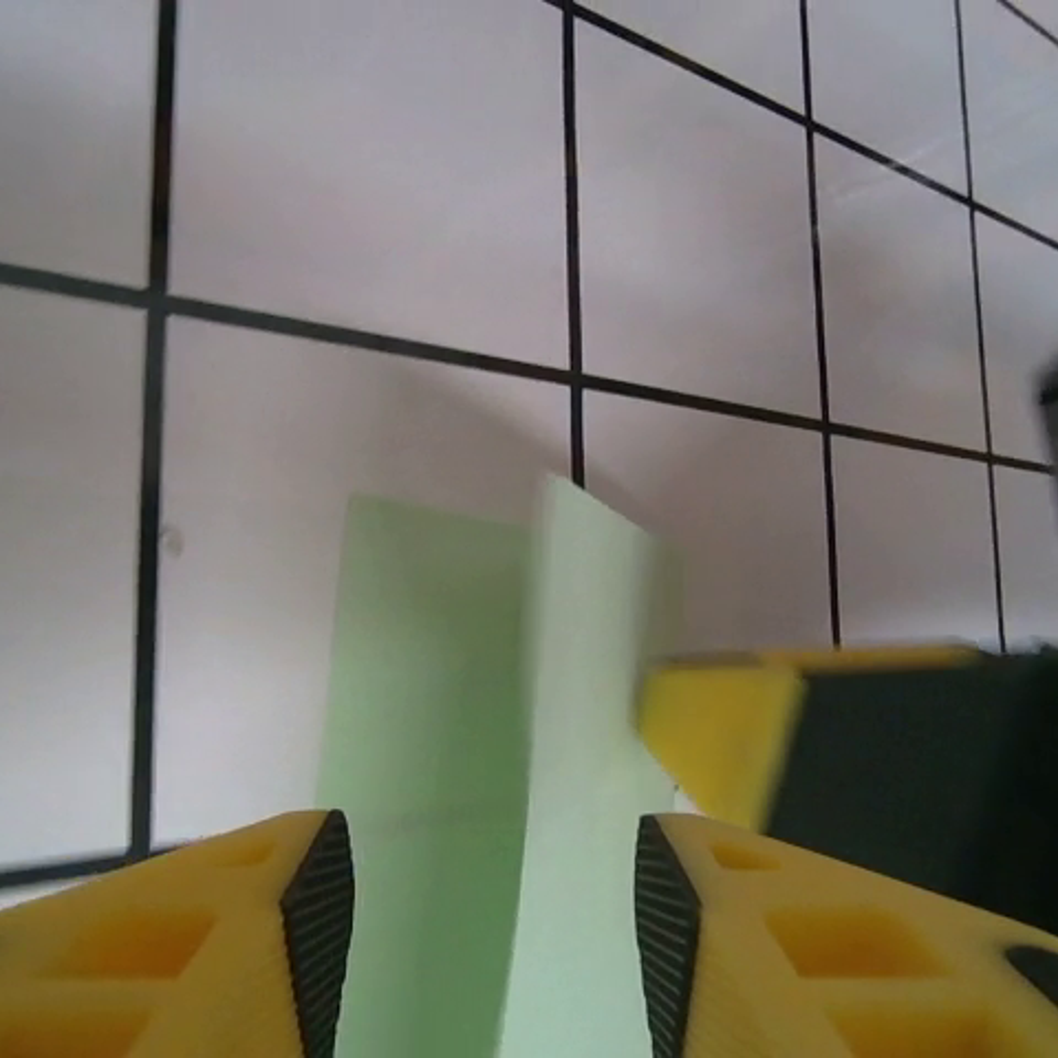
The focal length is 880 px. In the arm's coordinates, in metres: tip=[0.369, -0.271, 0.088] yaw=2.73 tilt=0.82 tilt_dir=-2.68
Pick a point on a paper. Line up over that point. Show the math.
Paper: pixel (430, 662)
Where the gripper would land: (239, 767)
Gap right in the picture: about 0.041 m
Gap up in the picture: about 0.019 m
Picture right, in the arm's axes = (cos(yaw), sin(yaw)) = (cos(2.73), sin(2.73)) = (-0.916, 0.400)
Picture up, in the arm's axes = (-sin(yaw), cos(yaw)) = (-0.400, -0.916)
Move = gap right * picture right + gap up * picture up = 0.041 * (-0.916, 0.400) + 0.019 * (-0.400, -0.916) = (-0.045, -0.001) m
New position = tip + move = (0.369, -0.271) + (-0.045, -0.001) = (0.324, -0.272) m
Length of the move = sqrt((-0.045)^2 + (-0.001)^2) = 0.045 m
Already lined up (within 0.02 m)? 0.045 >= 0.02, so no
